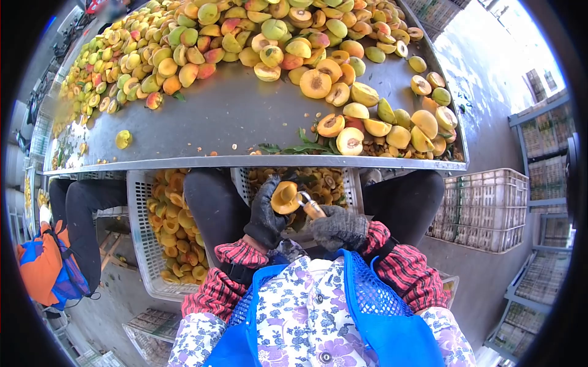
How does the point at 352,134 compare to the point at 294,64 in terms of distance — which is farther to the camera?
the point at 294,64

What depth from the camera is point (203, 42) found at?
1.200ft

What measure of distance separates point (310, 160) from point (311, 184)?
0.269 meters

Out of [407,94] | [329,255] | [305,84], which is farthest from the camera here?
[407,94]

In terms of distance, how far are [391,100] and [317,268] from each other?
0.453m

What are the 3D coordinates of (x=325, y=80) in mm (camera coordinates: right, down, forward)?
(72, -226, 380)

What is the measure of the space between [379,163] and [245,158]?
263 millimetres

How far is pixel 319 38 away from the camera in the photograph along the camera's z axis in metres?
0.381

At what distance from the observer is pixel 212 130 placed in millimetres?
410

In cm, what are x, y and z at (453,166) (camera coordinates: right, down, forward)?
(41.2, -3.6, 35.4)

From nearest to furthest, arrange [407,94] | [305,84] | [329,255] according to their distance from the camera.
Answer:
1. [329,255]
2. [305,84]
3. [407,94]

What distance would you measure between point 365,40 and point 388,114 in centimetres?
31.3

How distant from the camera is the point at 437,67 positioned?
0.408 m

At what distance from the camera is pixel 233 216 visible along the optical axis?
16.00 inches

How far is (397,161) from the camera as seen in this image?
0.350 metres

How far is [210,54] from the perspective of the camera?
0.370m

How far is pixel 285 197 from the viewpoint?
0.367 metres

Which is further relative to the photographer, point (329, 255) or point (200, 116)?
point (200, 116)

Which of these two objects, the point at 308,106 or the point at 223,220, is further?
the point at 308,106

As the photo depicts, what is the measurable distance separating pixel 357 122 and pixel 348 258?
28.2 centimetres

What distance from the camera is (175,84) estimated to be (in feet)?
1.320

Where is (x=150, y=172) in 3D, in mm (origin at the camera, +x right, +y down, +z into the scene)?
(-618, -33, 645)

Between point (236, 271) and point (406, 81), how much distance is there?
0.648 m
